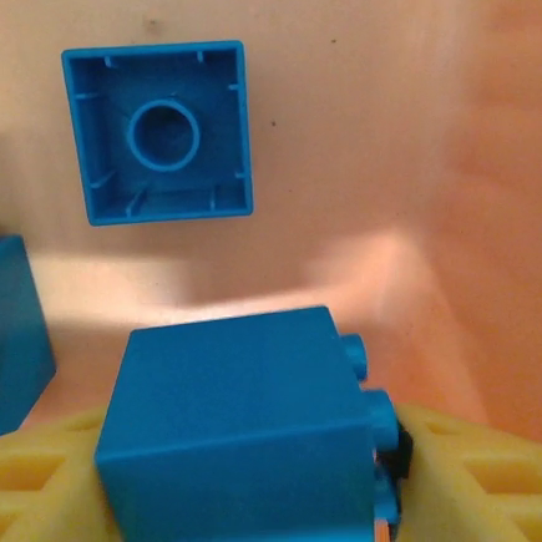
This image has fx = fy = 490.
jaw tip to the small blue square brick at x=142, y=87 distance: 70 mm
